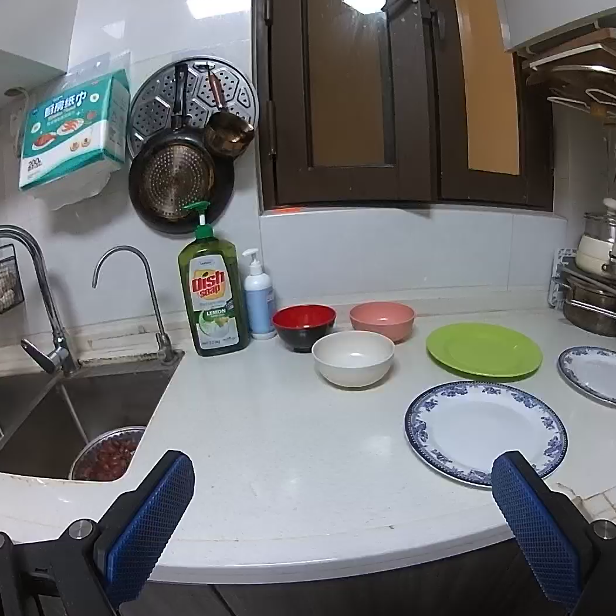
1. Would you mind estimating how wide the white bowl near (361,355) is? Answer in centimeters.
The width of the white bowl near (361,355) is 11.7 cm.
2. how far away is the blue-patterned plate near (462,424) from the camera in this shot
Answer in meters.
The blue-patterned plate near (462,424) lies at roughly 0.426 m from the camera.
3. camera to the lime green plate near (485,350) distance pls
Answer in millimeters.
The distance between the lens and the lime green plate near (485,350) is 601 mm.
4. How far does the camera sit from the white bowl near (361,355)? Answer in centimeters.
The camera sees the white bowl near (361,355) at a depth of 57.3 cm.
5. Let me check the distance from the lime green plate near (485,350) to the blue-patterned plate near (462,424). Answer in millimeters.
The distance from the lime green plate near (485,350) to the blue-patterned plate near (462,424) is 222 mm.
